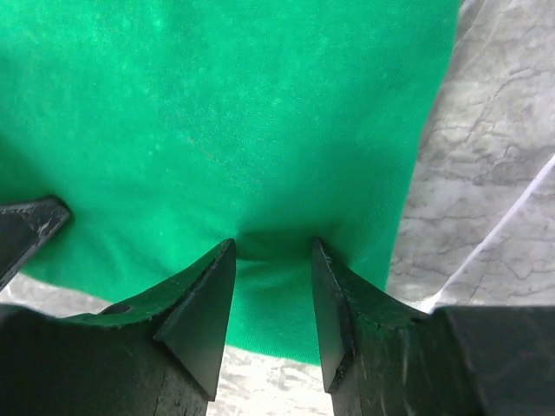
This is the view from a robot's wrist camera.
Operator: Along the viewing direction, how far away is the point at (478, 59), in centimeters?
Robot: 10.5 centimetres
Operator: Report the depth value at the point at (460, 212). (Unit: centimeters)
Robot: 12.6 centimetres
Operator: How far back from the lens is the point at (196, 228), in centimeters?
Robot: 16.1 centimetres
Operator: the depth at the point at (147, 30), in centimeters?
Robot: 12.2 centimetres
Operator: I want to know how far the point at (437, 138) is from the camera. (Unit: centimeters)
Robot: 11.8 centimetres
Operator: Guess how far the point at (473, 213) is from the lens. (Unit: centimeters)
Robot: 12.5 centimetres
